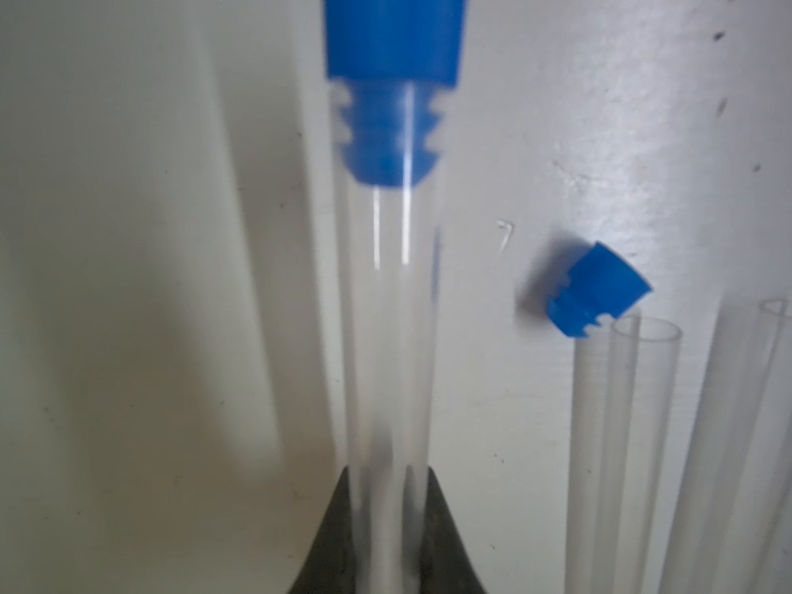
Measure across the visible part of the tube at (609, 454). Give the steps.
Physical size: about 2.9 cm
Endpoints: (571, 449), (660, 463)
Apparent size = sqrt((660 - 571)^2 + (463 - 449)^2) = 90 px
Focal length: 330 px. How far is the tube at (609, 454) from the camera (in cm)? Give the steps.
Distance from the camera = focal length * physical size / apparent size = 330 * 2.9 / 90 = 10.6 cm
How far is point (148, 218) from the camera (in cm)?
9.1
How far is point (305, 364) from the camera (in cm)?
10.2
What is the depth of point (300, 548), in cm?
12.6
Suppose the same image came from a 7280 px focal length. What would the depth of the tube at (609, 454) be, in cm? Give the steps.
Distance from the camera = focal length * physical size / apparent size = 7280 * 2.9 / 90 = 234.6 cm
